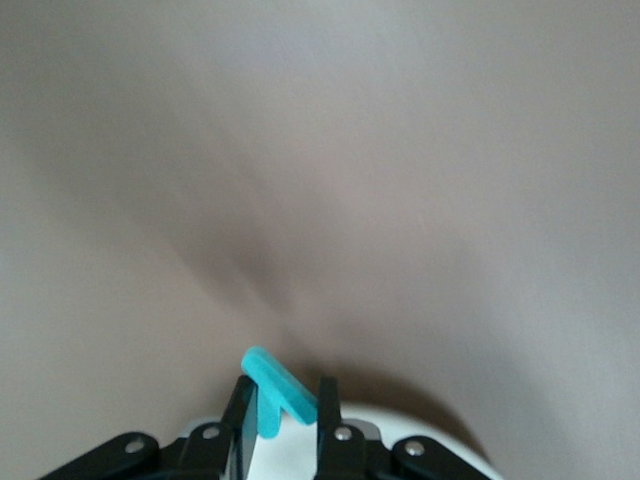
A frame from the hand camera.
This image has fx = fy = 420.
Q1. Quick one: depth of the beige plate at column 419, row 423?
A1. Roughly 21.3 cm

Q2. Range to the surface at column 475, row 472?
A2. Roughly 9.9 cm

Q3. How far does the surface at column 429, row 181 lie from the point of view of this shot?
A3. Roughly 19.2 cm

Q4. From this vantage point, how far off is the surface at column 234, row 103?
A4. Roughly 19.4 cm

Q5. What is the depth value of the surface at column 528, row 117?
A5. Roughly 18.1 cm

Q6. How far does the surface at column 553, row 291 lie from the point of view of this shot?
A6. Roughly 19.6 cm

Q7. Along the viewing direction, how far away is the surface at column 624, row 169?
A7. Roughly 18.1 cm

